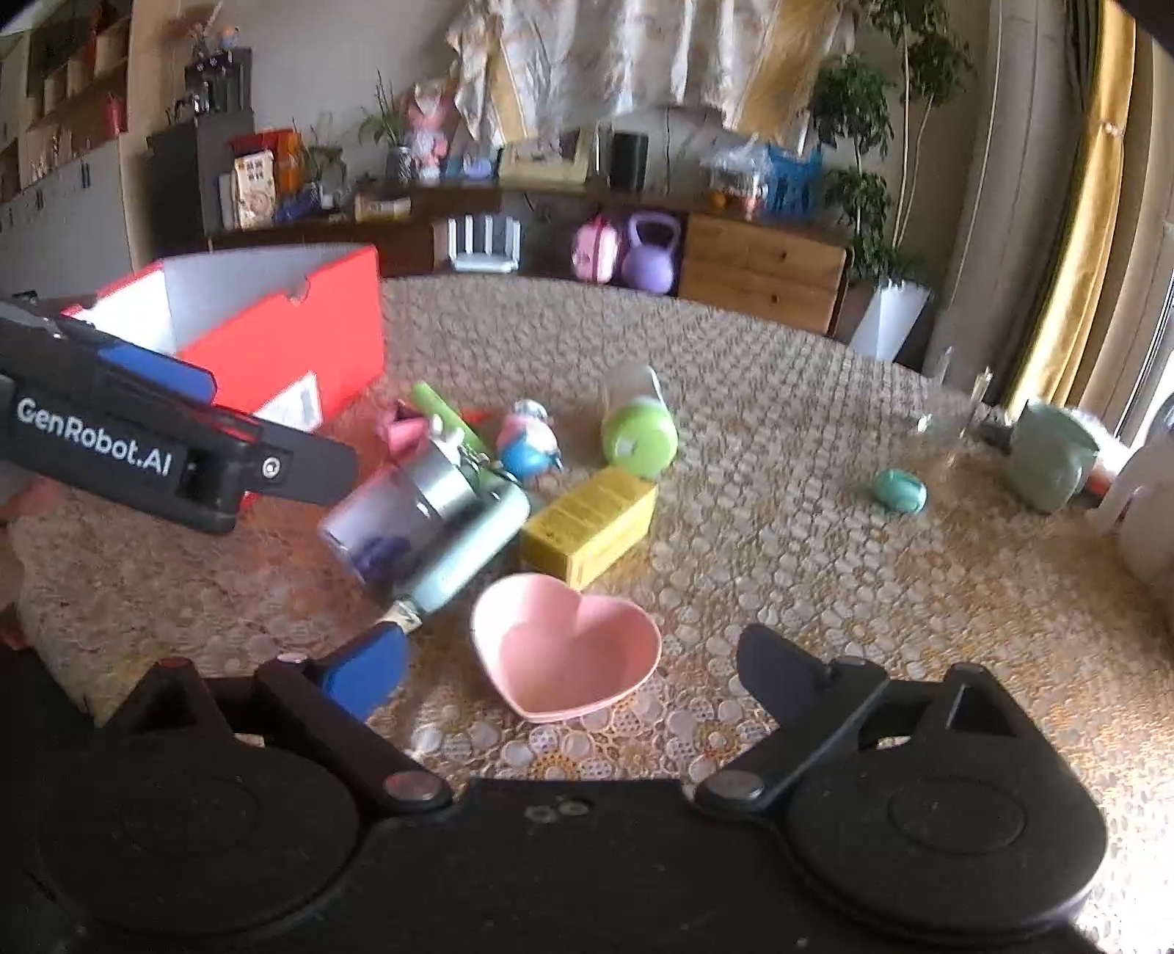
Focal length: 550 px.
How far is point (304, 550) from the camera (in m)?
0.27
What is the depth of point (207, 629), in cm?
21.9
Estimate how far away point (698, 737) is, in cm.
20.4
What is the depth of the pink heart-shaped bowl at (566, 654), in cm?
22.0
